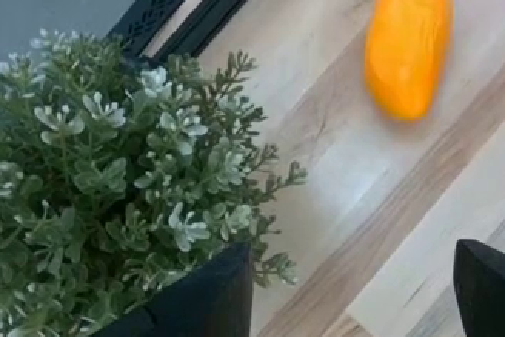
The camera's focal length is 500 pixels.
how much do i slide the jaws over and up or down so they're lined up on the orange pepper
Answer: 6.0 cm to the right, 3.3 cm up.
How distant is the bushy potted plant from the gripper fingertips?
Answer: About 13.4 cm.
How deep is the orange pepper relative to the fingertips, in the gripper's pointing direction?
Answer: About 26.0 cm.
